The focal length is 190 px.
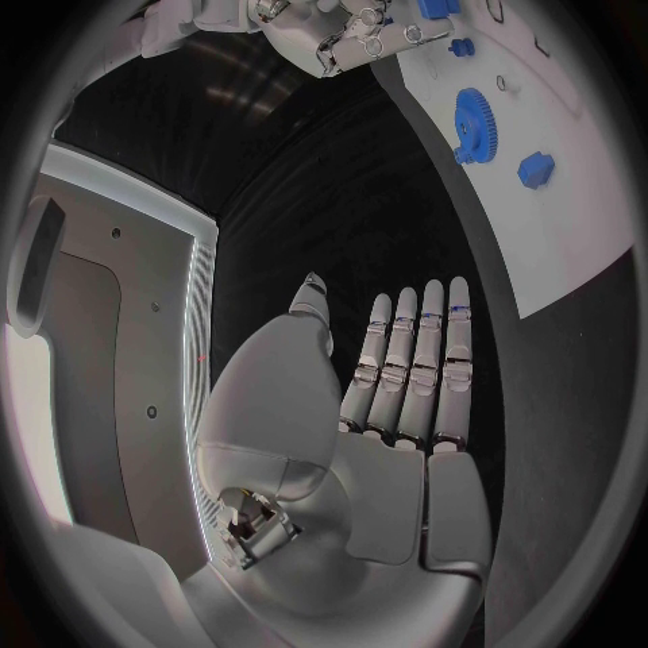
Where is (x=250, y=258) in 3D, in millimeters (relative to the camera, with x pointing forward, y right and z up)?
(1071, -486, 336)

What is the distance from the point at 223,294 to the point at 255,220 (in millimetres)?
507

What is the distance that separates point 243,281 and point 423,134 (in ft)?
3.619

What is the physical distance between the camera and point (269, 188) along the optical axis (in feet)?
3.501

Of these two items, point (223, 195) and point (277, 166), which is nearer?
point (277, 166)

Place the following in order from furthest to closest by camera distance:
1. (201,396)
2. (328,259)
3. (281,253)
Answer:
(201,396), (281,253), (328,259)

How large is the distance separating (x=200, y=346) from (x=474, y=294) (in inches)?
66.18

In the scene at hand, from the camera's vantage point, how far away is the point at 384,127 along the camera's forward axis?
0.636m

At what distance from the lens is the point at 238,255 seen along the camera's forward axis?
1.179 metres

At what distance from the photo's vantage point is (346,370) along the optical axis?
0.630m

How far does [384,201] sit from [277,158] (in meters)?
0.943

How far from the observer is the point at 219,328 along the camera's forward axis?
1232 mm

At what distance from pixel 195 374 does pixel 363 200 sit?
146.1cm

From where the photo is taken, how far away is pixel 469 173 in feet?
0.504

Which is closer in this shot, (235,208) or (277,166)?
(277,166)

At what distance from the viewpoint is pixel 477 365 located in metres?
0.407

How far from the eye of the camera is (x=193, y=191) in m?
1.200

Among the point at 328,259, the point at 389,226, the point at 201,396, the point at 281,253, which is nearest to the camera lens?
the point at 389,226

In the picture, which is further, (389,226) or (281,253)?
(281,253)

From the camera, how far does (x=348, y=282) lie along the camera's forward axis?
661 millimetres

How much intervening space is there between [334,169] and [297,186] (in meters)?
0.238

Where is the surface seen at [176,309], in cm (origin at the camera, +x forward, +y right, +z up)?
(113.8, -118.1, 9.2)

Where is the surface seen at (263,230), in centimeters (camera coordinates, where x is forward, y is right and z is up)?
(102.4, -38.7, 46.3)
